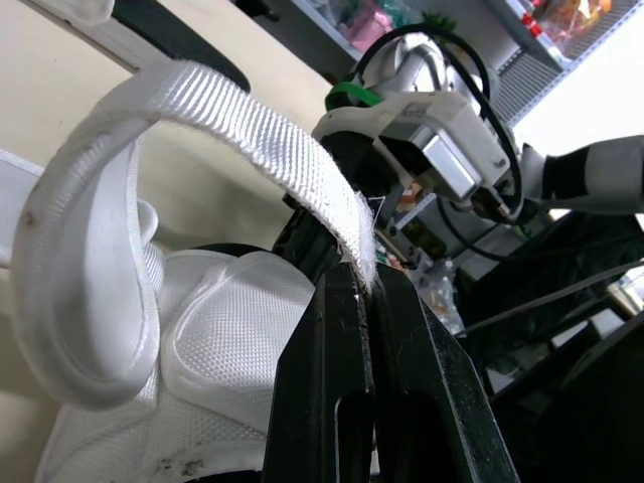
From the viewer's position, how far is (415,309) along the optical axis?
0.229ft

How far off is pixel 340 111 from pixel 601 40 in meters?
1.455

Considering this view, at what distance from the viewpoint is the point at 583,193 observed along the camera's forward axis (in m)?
0.342

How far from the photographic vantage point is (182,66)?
2.54 inches

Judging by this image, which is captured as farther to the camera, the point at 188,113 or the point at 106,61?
the point at 106,61

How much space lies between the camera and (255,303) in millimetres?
132

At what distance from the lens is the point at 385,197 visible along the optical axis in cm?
20.7

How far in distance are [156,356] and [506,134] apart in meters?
0.214

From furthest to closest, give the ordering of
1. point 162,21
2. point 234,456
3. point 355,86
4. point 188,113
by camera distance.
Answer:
point 162,21 > point 355,86 > point 234,456 > point 188,113

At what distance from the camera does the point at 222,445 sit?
0.089 meters

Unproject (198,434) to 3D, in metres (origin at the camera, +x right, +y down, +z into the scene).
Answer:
(-0.029, 0.045, 0.091)

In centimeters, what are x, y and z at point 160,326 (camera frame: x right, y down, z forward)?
(-4.5, 2.4, 10.9)

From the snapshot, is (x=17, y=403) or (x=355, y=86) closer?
(x=17, y=403)

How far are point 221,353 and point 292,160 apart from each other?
0.201ft

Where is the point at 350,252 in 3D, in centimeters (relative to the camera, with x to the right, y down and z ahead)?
(0.5, 0.2, 7.9)

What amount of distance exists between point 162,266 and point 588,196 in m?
0.357

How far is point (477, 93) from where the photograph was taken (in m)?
0.233

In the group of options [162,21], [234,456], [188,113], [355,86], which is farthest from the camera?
[162,21]

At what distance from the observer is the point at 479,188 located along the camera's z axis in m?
0.173

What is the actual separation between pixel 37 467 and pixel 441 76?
0.259 metres

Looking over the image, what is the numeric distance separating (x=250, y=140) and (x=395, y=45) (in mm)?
197

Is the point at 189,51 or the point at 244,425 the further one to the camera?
the point at 189,51

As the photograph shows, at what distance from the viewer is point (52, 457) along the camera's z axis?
0.339 ft
